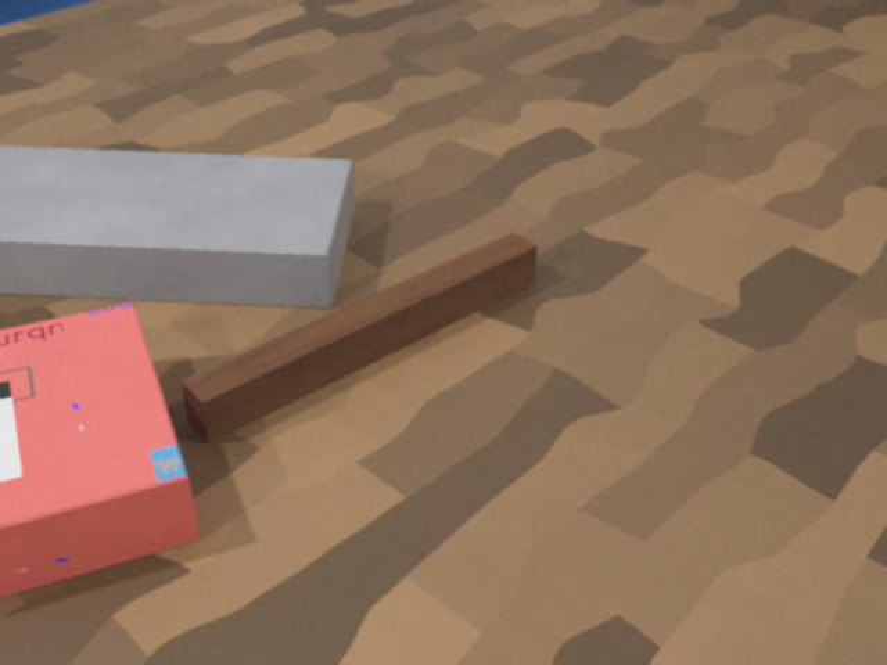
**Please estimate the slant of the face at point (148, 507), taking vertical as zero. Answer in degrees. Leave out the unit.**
0

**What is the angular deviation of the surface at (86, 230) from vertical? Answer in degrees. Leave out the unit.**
90

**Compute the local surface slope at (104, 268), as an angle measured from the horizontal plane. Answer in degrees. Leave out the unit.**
90

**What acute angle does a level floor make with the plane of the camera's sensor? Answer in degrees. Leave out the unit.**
53

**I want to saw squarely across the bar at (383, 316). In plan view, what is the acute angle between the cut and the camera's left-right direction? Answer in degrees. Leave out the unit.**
49

